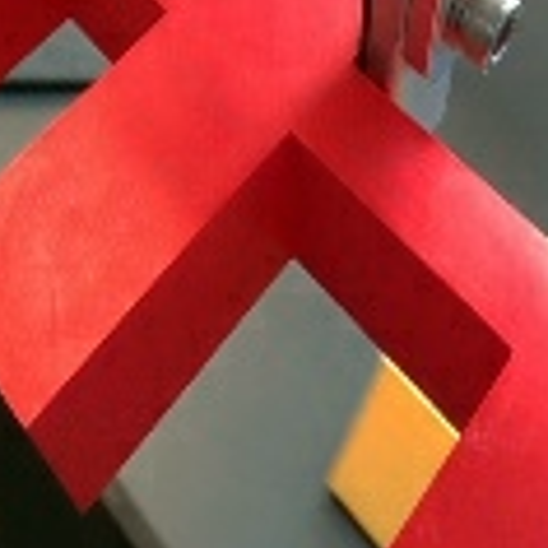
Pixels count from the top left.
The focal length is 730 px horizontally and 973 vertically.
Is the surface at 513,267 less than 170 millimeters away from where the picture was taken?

yes

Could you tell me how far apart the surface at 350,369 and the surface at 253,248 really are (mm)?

about 240 millimeters

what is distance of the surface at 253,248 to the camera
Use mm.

about 125 millimeters

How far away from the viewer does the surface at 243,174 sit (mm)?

about 114 millimeters

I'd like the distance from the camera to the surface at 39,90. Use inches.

about 15.7 inches

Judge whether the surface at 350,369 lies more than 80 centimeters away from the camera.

no

